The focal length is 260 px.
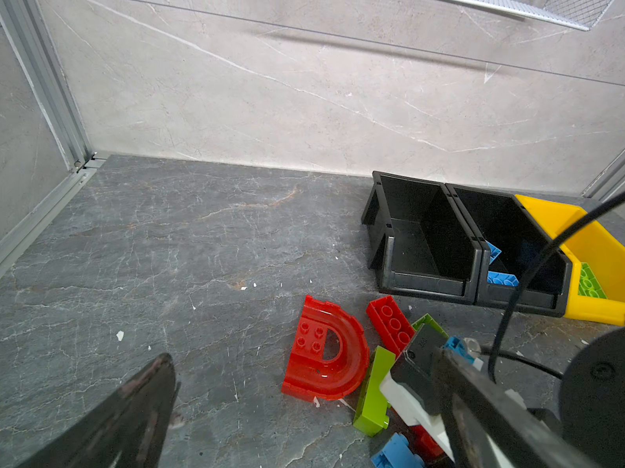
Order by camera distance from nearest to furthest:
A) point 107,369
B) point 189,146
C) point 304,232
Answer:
1. point 107,369
2. point 304,232
3. point 189,146

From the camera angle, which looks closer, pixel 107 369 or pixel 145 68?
pixel 107 369

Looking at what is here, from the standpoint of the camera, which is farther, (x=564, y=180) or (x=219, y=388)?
(x=564, y=180)

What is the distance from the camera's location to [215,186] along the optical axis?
1.500 feet

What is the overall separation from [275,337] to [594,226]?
1.675 feet

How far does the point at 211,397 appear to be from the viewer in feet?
0.811

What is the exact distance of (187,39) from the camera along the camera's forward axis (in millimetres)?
409

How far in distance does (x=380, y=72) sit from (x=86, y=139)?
1.839ft

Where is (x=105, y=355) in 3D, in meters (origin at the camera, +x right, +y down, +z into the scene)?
(-0.200, 0.109, 0.255)

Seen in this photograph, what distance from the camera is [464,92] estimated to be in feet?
1.673

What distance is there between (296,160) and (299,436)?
0.449 m

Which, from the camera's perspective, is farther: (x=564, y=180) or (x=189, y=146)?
(x=564, y=180)

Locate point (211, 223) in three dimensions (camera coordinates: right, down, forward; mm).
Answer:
(-154, -16, 396)

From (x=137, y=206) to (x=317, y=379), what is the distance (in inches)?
13.78

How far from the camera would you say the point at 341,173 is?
591mm

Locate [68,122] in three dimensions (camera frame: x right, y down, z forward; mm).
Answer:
(-425, -182, 443)

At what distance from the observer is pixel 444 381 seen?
0.298 feet

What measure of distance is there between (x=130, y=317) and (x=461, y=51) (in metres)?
0.631

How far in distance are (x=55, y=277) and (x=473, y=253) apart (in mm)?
495

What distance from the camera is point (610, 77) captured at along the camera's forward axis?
52.0 centimetres

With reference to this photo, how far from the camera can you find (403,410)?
16.1cm

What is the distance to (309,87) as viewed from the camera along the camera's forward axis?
473 millimetres

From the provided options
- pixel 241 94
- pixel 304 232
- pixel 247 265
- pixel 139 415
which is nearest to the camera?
pixel 139 415
